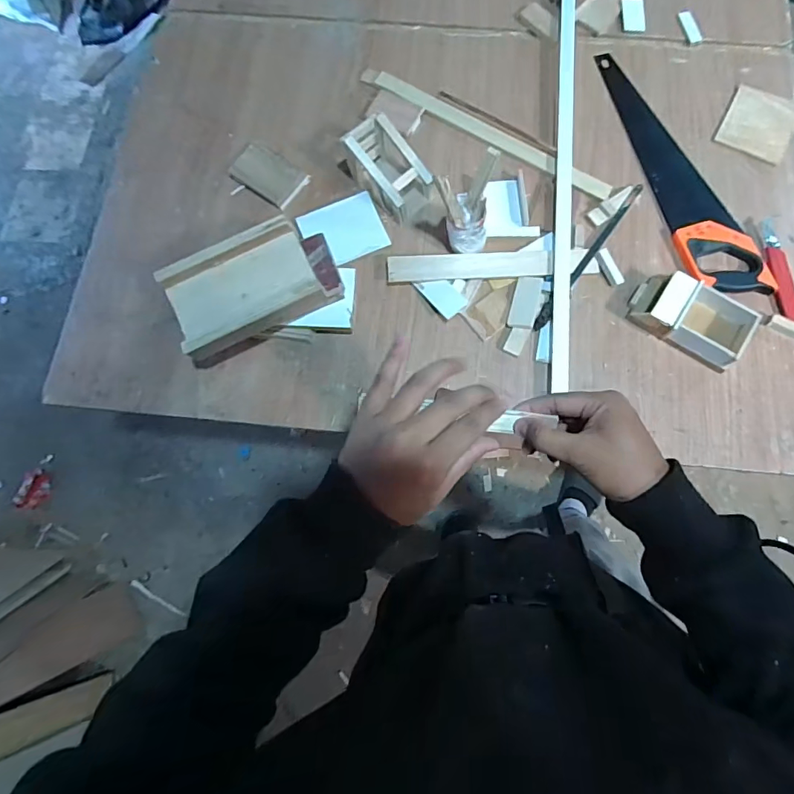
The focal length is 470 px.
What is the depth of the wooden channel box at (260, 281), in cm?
67.5
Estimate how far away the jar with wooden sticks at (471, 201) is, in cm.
70.6
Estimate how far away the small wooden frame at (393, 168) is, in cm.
76.7
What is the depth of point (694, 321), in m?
0.686
